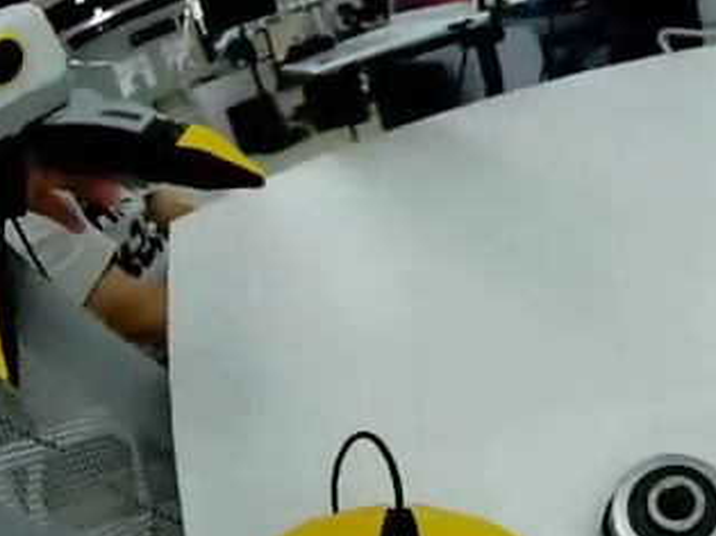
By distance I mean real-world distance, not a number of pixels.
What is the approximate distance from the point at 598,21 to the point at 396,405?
73.55 inches

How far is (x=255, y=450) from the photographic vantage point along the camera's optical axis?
204 mm

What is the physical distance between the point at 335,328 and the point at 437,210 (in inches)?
5.37

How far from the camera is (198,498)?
188 mm

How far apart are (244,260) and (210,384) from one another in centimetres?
13.7

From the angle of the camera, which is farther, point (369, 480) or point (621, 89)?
point (621, 89)

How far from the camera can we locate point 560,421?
171mm

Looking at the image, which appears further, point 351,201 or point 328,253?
point 351,201

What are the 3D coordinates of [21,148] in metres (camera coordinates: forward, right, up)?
(0.208, -0.183, 0.063)

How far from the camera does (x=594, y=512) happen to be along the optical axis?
13.4 cm

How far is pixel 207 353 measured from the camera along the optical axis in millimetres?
278

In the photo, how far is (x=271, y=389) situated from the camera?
237mm

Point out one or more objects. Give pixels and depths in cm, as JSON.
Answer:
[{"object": "wheel", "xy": [669, 516], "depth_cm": 10.6}]

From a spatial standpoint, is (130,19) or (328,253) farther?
(130,19)

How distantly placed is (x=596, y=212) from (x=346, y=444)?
21.8 cm

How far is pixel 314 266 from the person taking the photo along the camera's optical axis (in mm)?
331

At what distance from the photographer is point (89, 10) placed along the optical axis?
3418mm

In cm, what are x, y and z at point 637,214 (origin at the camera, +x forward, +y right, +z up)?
(27.3, 18.0, 3.5)
